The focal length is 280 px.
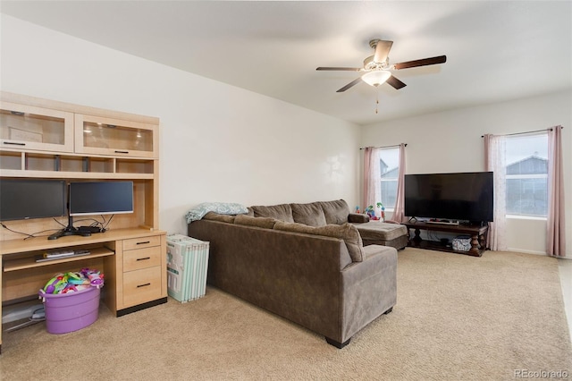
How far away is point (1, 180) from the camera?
226 centimetres

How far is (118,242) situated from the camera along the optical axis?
2.53m

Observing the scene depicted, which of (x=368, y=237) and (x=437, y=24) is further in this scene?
(x=368, y=237)

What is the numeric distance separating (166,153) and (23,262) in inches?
66.8

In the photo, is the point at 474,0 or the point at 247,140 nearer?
the point at 474,0

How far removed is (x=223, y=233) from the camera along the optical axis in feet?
10.1

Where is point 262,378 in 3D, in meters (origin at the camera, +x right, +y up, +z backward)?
(-0.15, -1.18, -1.75)

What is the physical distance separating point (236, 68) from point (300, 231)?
234cm

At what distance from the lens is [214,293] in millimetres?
3121

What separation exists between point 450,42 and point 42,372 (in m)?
4.37

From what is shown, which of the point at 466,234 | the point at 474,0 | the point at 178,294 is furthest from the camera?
the point at 466,234

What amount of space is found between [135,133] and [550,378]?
3874 mm

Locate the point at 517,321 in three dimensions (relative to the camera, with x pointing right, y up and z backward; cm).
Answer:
(204, -115, -246)

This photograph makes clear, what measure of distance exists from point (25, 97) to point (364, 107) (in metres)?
4.81

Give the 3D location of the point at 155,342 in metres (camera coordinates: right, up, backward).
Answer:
(-1.00, -1.16, -2.13)

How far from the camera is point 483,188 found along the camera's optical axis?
16.0 ft

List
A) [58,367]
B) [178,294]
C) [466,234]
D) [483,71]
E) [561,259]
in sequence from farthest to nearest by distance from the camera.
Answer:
[466,234] → [561,259] → [483,71] → [178,294] → [58,367]

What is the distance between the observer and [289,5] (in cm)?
231

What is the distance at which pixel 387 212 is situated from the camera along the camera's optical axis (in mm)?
6383

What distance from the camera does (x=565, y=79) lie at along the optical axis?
393 cm

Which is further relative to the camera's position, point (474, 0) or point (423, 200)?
point (423, 200)

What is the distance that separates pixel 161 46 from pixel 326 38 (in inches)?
69.0

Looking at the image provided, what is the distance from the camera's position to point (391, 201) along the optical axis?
6.40 meters
